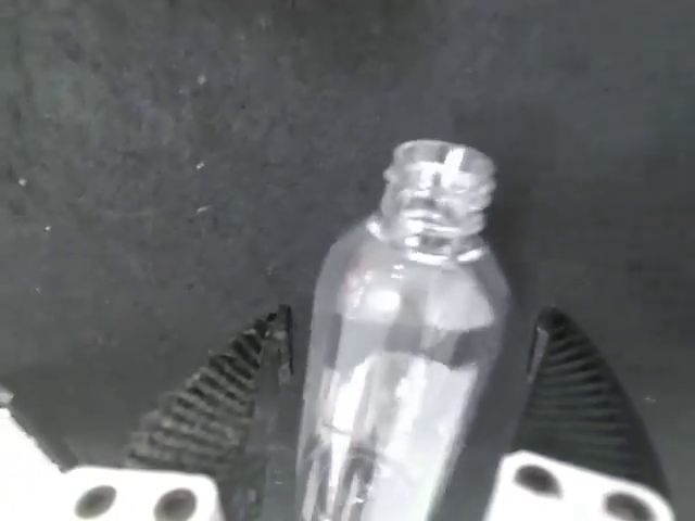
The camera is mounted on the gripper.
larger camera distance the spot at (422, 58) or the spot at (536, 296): spot at (536, 296)
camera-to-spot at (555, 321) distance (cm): 11.4
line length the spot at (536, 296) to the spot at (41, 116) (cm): 13.3
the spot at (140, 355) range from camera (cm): 16.1
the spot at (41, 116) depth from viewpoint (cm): 12.3
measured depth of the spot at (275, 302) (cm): 14.2
